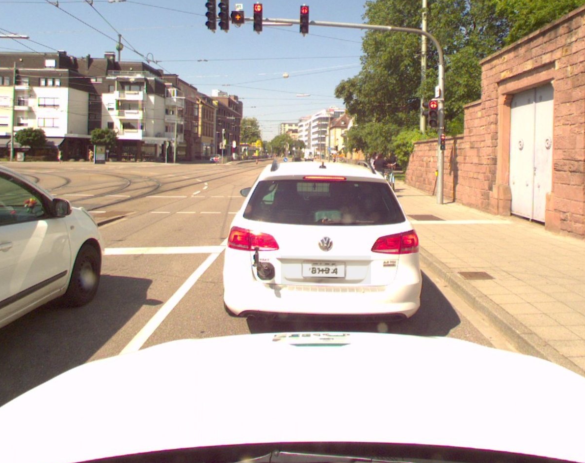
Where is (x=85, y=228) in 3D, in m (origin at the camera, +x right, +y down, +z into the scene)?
(-2.09, -0.05, 4.93)

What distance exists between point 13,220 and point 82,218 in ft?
3.42

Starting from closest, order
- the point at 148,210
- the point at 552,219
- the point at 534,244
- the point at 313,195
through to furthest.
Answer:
the point at 313,195 < the point at 534,244 < the point at 552,219 < the point at 148,210

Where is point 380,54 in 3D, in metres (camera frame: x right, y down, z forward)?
(4.31, -8.50, 22.03)

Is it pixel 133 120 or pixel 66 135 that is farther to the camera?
pixel 133 120

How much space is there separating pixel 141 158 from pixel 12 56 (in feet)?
75.0

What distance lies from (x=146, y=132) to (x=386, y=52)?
5480 centimetres

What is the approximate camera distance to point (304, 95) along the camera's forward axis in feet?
184

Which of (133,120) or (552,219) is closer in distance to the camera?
(552,219)

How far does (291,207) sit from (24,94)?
7263 centimetres

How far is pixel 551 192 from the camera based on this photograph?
346 inches

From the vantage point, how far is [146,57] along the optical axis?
19.2 metres

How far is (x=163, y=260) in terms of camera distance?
6.99m

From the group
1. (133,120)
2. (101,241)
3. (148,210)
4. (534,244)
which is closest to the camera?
(101,241)

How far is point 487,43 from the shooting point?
21300 mm

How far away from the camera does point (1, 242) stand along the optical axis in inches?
143

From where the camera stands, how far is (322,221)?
3794 millimetres

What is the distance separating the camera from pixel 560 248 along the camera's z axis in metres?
7.07

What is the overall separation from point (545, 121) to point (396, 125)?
1122 inches

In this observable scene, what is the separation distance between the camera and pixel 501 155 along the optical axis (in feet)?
37.0

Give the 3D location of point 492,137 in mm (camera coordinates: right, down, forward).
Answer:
(5008, -2330, 11553)

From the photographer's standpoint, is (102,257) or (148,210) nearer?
(102,257)

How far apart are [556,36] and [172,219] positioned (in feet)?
28.6
